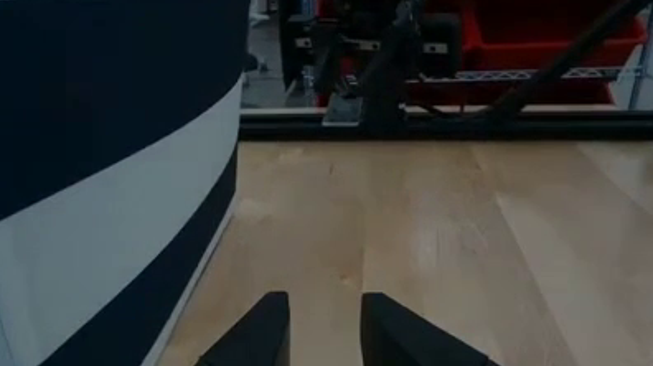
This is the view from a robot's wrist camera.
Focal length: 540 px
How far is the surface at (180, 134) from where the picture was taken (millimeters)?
281
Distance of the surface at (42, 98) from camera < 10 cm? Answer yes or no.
no
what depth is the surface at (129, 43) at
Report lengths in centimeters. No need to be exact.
21
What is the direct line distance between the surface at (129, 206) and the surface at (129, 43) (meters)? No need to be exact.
0.07
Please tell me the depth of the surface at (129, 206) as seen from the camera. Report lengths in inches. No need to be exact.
9
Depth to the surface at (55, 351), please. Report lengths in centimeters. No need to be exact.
20
